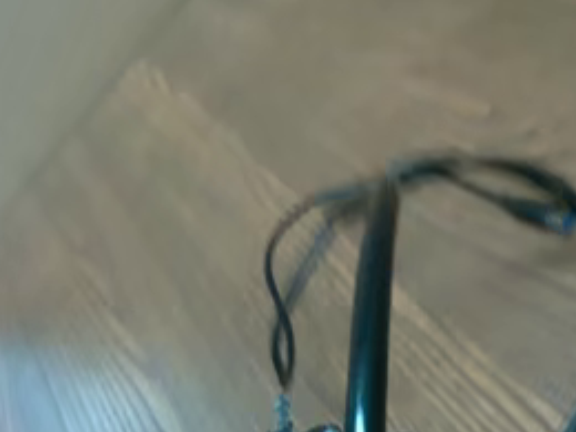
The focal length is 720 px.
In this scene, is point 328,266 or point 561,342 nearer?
point 561,342

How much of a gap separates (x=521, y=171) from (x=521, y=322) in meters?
0.093

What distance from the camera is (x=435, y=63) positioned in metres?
0.495

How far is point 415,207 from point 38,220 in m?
0.465

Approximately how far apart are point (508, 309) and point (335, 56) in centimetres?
28.7

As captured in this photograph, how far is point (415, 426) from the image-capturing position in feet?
1.198

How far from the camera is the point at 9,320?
702mm

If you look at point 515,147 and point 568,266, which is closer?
point 568,266

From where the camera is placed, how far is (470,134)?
440 millimetres

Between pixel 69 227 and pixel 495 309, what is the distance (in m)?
0.473

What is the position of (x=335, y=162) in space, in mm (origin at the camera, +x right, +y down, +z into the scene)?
(35, -38, 511)

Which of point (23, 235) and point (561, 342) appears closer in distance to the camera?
point (561, 342)

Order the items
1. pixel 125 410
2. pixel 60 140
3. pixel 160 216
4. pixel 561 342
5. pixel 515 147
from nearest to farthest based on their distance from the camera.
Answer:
pixel 561 342 → pixel 515 147 → pixel 125 410 → pixel 160 216 → pixel 60 140

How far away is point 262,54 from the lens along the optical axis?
25.71 inches

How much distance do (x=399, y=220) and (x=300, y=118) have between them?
0.158m

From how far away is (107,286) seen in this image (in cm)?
62.0

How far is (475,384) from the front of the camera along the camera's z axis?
35.4cm

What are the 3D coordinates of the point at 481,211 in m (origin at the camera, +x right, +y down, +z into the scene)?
(0.113, -0.003, 0.405)

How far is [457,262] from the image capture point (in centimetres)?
39.8

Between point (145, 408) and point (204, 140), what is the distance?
23.6 centimetres

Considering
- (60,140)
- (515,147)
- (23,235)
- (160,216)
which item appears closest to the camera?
(515,147)

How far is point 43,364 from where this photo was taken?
24.67 inches

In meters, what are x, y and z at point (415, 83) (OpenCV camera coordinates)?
(0.091, -0.094, 0.498)
